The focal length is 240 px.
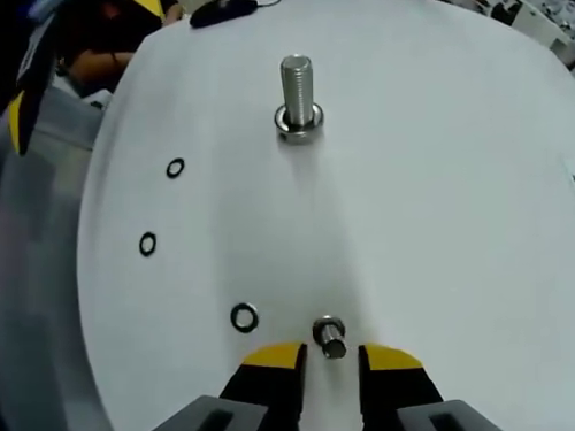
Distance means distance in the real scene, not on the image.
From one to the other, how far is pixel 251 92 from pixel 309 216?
136 mm

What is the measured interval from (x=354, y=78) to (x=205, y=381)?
0.278 meters

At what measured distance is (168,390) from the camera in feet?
0.422

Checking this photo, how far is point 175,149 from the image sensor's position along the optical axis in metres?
0.195

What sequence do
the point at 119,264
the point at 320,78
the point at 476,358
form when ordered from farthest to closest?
the point at 320,78 → the point at 119,264 → the point at 476,358

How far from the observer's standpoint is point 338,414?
0.112 m

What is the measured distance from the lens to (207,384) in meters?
0.129

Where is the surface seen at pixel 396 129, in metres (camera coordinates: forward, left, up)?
(0.176, -0.085, 0.072)

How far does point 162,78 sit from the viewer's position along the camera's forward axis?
24.5 centimetres

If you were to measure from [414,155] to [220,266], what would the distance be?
0.162m

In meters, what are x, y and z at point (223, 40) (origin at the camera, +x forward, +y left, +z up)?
(0.258, 0.093, 0.234)

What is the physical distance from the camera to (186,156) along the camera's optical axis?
0.623 ft

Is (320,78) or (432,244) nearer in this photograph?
(432,244)

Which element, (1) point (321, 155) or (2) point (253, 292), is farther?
(1) point (321, 155)

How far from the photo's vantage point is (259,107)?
7.81 inches

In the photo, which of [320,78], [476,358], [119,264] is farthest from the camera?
[320,78]

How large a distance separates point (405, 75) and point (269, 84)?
137 mm

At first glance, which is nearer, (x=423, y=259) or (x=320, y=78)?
(x=423, y=259)

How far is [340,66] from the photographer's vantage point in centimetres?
21.0

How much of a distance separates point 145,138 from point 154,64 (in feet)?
0.534

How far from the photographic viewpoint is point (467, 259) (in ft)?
0.441

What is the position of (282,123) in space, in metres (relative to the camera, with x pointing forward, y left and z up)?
(0.170, 0.005, 0.067)

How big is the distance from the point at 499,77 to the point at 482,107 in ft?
0.385
